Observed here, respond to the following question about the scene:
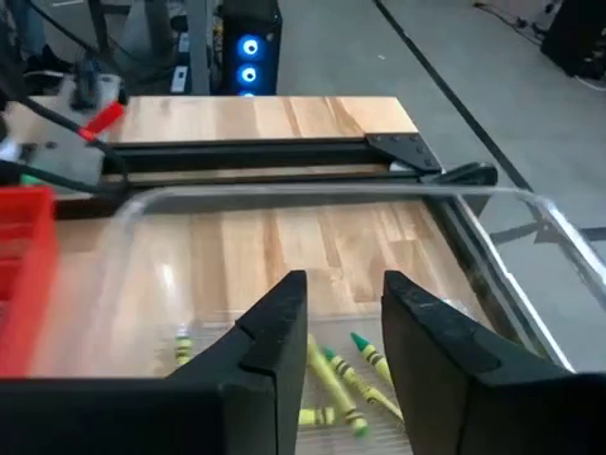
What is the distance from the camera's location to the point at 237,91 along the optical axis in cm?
177.1

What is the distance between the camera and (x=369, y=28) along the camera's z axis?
9.767 ft

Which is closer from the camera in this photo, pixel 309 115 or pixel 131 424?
pixel 131 424

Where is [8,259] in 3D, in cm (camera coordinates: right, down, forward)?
(-19.9, 2.2, 28.0)

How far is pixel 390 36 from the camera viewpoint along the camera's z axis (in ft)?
9.581

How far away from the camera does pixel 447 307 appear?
8.4cm

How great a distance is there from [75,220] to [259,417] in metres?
0.330

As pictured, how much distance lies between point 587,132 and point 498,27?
154.5 cm

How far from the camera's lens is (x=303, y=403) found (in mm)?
239

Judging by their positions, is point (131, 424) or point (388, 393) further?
point (388, 393)

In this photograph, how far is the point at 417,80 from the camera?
244.5 cm

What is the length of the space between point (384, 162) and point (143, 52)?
210.6cm

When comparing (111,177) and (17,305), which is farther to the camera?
(111,177)

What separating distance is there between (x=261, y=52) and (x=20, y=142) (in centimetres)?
143.8

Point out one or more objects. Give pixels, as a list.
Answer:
- clear bin (568, 247)

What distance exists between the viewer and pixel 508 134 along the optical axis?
2109 mm

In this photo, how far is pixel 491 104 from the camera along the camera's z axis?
7.654ft

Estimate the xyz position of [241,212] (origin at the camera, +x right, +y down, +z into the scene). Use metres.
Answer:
(-0.051, -0.012, 0.346)
